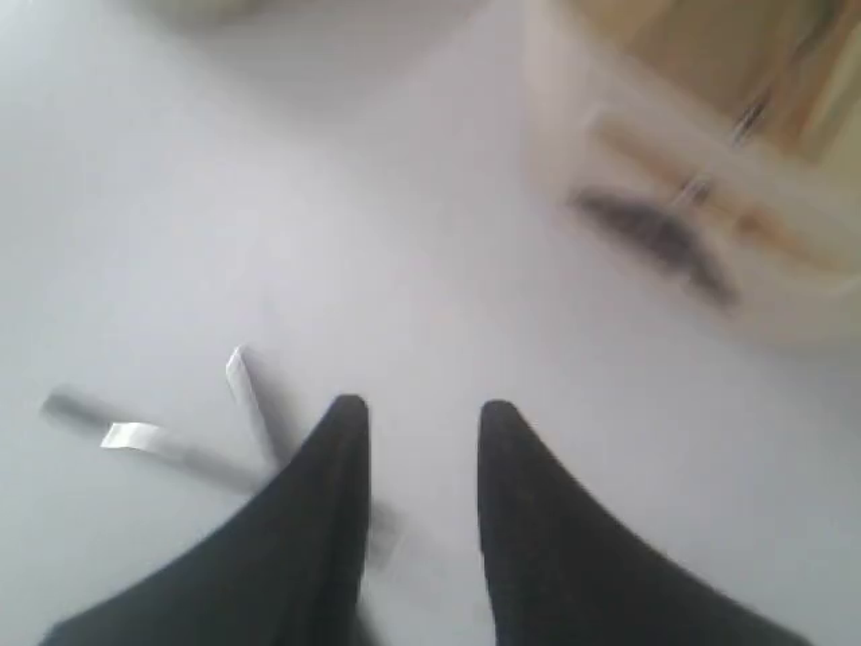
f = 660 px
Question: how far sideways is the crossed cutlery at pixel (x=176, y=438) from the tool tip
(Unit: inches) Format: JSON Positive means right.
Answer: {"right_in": -4.0}

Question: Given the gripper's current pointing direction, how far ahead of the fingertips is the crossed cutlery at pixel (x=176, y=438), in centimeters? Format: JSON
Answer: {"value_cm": 13.8}

